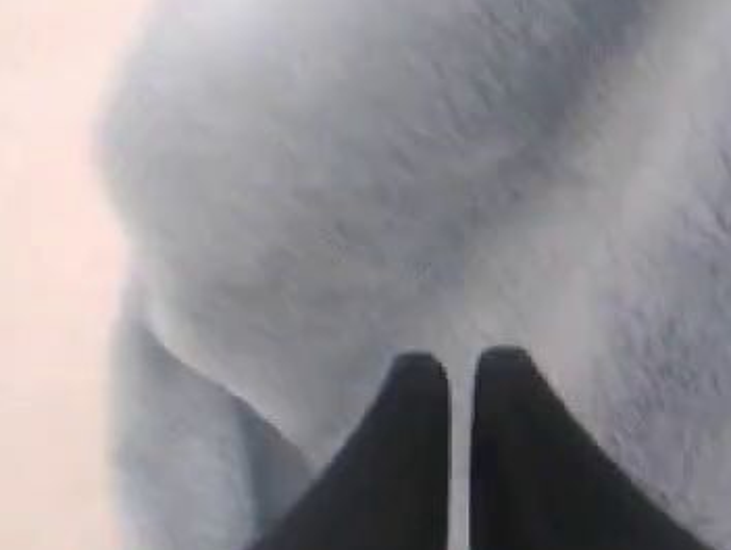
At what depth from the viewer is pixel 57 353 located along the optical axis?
40.1 centimetres

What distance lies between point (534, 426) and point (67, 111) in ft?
1.412

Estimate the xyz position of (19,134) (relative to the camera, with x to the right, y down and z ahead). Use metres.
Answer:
(-0.156, -0.064, 0.481)

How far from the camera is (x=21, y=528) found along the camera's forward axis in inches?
14.08

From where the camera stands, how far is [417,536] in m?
0.081

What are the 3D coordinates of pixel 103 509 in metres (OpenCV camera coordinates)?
(-0.086, 0.077, 0.359)

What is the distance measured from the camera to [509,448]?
9.2 cm

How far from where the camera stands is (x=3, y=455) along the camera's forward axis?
37.5 cm

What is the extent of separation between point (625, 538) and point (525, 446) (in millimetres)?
17

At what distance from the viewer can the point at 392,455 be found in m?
0.091

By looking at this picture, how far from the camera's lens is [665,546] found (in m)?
0.075

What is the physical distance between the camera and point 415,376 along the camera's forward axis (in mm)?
109

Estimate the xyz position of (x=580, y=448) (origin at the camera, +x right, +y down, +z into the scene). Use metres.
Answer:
(0.019, 0.016, 0.092)

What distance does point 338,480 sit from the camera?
0.087 m
